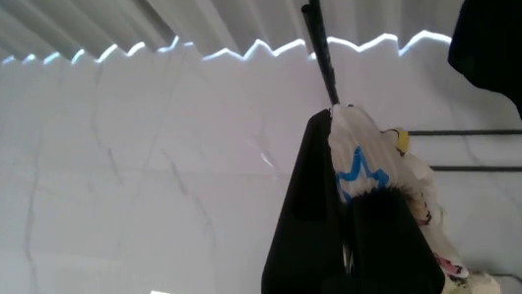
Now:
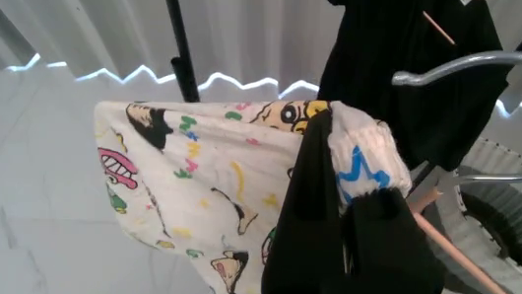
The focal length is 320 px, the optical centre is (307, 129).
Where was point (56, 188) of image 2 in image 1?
[206, 151]
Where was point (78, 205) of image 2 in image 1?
[224, 165]
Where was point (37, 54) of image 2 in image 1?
[177, 36]
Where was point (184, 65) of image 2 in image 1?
[314, 12]
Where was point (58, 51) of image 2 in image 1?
[186, 33]
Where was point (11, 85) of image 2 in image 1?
[161, 67]
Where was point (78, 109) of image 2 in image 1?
[212, 81]
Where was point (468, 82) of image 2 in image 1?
out of view
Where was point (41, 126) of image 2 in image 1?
[187, 99]
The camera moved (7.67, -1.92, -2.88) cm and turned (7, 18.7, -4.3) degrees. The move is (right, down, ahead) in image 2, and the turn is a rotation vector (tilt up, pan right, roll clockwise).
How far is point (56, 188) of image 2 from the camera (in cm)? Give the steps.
In image 1: (206, 151)
Lens distortion: too large to triangulate
Depth ≈ 118.6 cm
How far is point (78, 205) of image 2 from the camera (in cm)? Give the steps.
In image 1: (224, 165)
Lens distortion: too large to triangulate
Depth ≈ 116.5 cm
